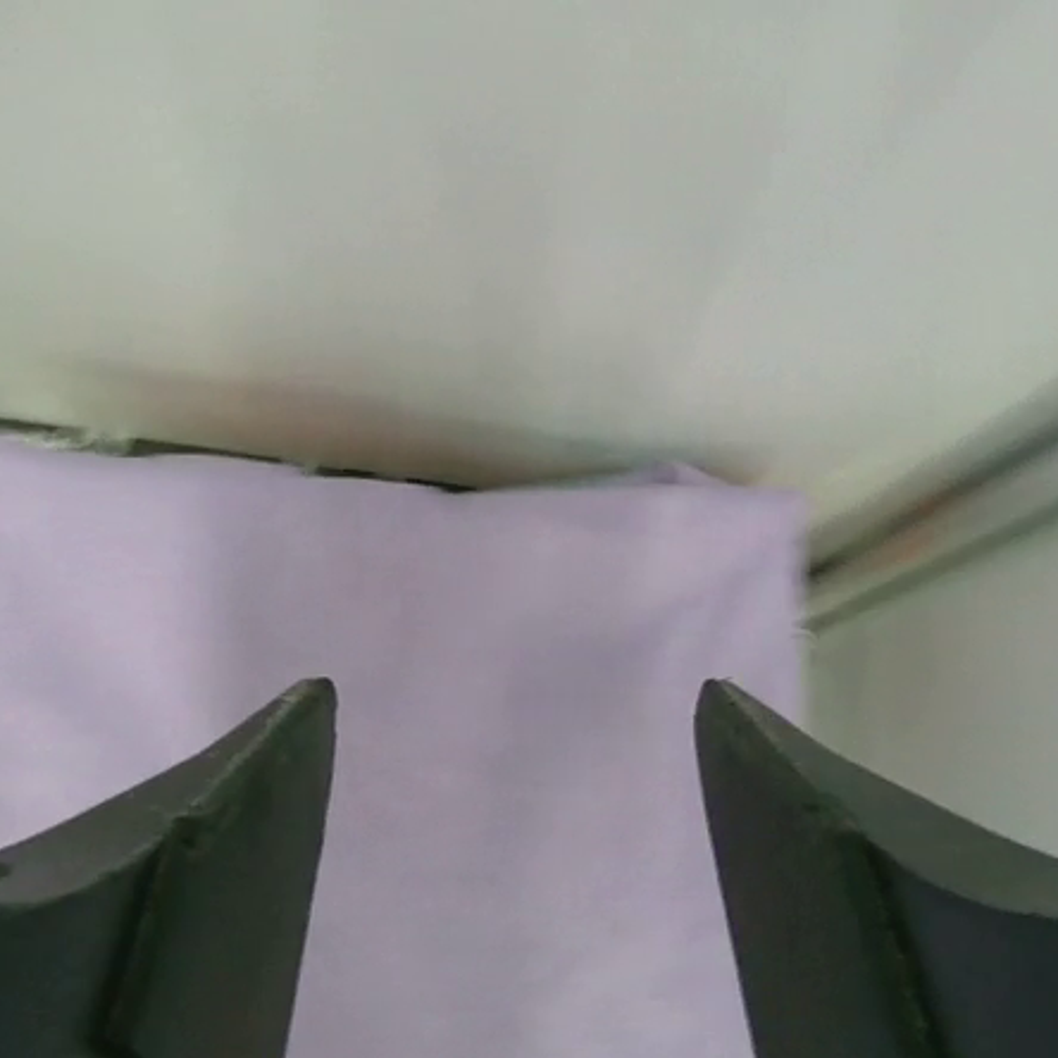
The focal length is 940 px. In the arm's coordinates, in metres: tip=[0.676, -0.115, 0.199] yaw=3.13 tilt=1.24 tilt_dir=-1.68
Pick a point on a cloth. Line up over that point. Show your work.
Cloth: at (523, 975)
Spot straight below the gripper: (393, 803)
Offset right in the image ≈ 0.039 m
Offset up in the image ≈ -0.046 m
Image right, in the arm's axes = (cos(yaw), sin(yaw)) = (cos(3.13), sin(3.13)) = (-1.000, 0.012)
Image up, in the arm's axes = (-sin(yaw), cos(yaw)) = (-0.012, -1.000)
Move = offset right × image right + offset up × image up = 0.039 × (-1.000, 0.012) + (-0.046) × (-0.012, -1.000) = (-0.038, 0.046) m
Goal = tip + move = (0.676, -0.115) + (-0.038, 0.046) = (0.638, -0.069) m
Length of the move = √((-0.038)² + 0.046²) = 0.060 m
Lined up already (within 0.02 m)? 0.060 ≥ 0.02, so no
